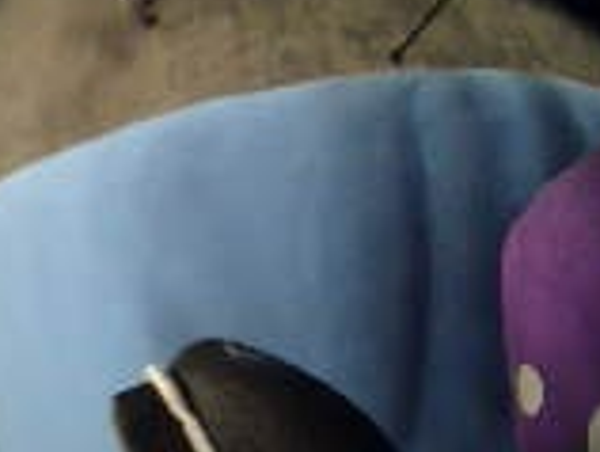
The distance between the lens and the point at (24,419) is 4.3 in.
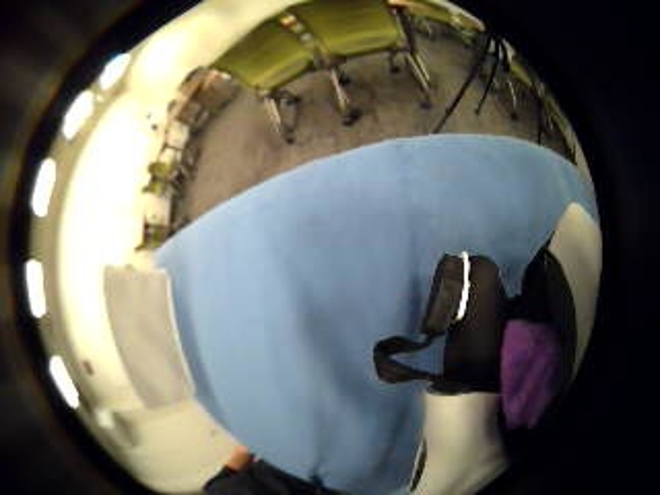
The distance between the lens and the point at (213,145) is 78.2 in.
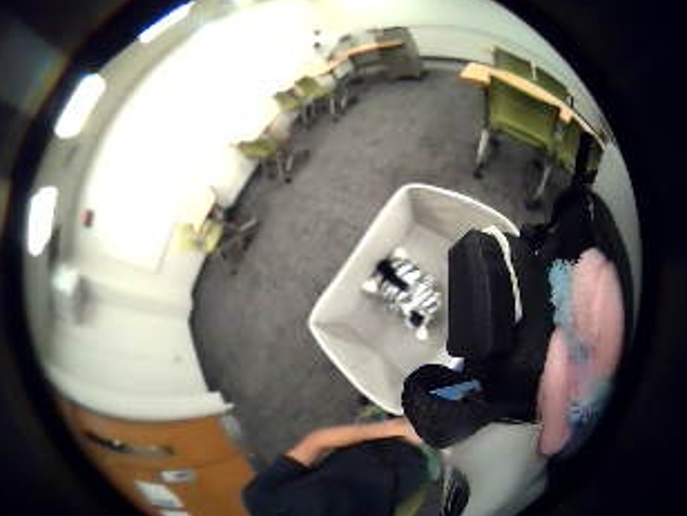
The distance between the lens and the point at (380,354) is 14.9 in.
